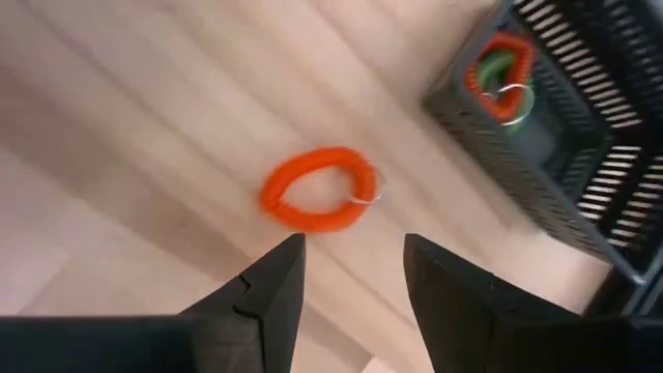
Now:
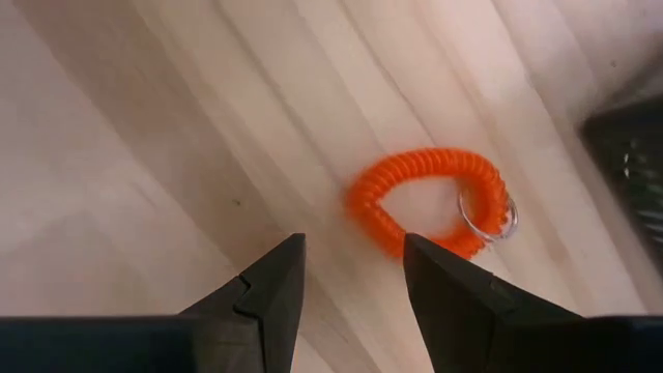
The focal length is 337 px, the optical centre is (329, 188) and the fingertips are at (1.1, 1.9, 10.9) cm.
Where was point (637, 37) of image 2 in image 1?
[450, 25]
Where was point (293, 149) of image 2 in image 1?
[210, 176]
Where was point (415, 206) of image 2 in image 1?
[309, 193]
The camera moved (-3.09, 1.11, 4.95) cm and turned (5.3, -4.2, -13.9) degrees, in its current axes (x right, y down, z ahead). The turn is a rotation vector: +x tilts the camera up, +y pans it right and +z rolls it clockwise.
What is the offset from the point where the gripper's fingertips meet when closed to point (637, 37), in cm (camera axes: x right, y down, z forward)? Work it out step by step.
In image 1: (450, 25)
Lens distortion: small
Without the rotation = (450, 25) rotated by (-5.3, 4.2, 13.9) degrees = (506, 93)
Disparity in x = 506 − 637 = -131 px
Pixels from centre = 506 − 329 = 177 px
Depth = (focal length × move right − pixels from centre × move ahead) ÷ disparity = (337 × (-3.09) − 177 × 4.95) ÷ (-131) = (-1041.33 − 876.15) ÷ (-131) = -1917.48 ÷ (-131) = 14.6 cm
Right of the camera ≈ 13.5 cm
Down from the camera ≈ -6.6 cm
From the fingertips = (right, down, depth) − fingertips = (13.5, -6.6, 14.6) − (1.1, 1.9, 10.9) = (12.4, -8.5, 3.7) cm
Between the fingers? no
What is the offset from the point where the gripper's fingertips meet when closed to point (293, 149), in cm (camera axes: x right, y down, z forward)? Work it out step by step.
In image 1: (210, 176)
Lens distortion: small
Without the rotation = (210, 176) rotated by (-5.3, 4.2, 13.9) degrees = (240, 182)
Disparity in x = 240 − 293 = -53 px
Pixels from centre = 240 − 329 = -89 px
Depth = (focal length × move right − pixels from centre × move ahead) ÷ disparity = (337 × (-3.09) − (-89) × 4.95) ÷ (-53) = (-1041.33 − (-440.55)) ÷ (-53) = -600.78 ÷ (-53) = 11.3 cm
Right of the camera = (x − centre x) × depth ÷ focal length = (293 − 329) × 11.3 ÷ 337 = -1.2 cm
Down from the camera = (y − centre y) × depth ÷ focal length = (149 − 188) × 11.3 ÷ 337 = -1.3 cm
From the fingertips = (right, down, depth) − fingertips = (-1.2, -1.3, 11.3) − (1.1, 1.9, 10.9) = (-2.3, -3.2, 0.4) cm
Between the fingers? no
